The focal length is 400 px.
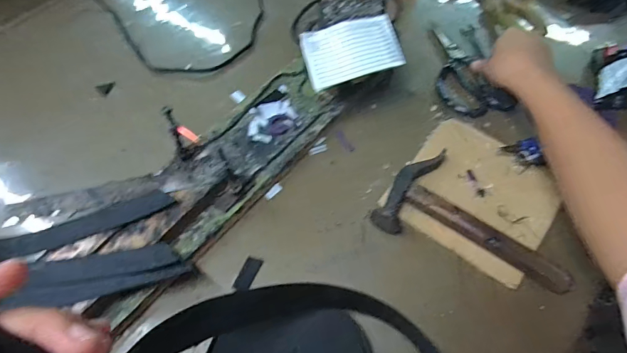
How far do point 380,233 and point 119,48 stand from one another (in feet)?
1.574

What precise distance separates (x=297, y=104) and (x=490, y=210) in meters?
0.256

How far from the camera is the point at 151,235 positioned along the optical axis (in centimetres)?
38.2

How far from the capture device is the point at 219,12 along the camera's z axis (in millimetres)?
640

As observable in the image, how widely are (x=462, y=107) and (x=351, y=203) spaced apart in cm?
20.4

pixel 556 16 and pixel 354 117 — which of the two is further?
pixel 556 16

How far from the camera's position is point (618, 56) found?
51.0 cm

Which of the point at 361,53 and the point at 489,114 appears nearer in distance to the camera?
the point at 361,53

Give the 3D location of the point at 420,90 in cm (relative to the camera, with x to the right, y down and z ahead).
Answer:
(14.1, -11.4, 53.6)

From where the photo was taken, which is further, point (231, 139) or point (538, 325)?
point (231, 139)

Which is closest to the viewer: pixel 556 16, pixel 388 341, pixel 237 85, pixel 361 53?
pixel 388 341

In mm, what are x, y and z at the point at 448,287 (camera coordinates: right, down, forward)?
(129, 107, 393)

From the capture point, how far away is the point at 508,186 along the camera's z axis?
0.456 m

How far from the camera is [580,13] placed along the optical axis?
67.0 centimetres

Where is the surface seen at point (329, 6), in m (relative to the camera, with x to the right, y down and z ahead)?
(0.017, -0.189, 0.446)

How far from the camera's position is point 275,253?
1.341 ft

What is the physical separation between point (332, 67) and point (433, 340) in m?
0.288

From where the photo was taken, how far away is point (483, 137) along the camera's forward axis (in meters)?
0.492

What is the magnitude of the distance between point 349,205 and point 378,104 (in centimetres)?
15.9

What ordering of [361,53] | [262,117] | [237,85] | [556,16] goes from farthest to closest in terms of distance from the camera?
[556,16]
[237,85]
[262,117]
[361,53]

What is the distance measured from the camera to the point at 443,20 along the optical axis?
61.7 centimetres

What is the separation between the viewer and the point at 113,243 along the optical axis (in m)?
0.379

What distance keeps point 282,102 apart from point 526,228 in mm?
310
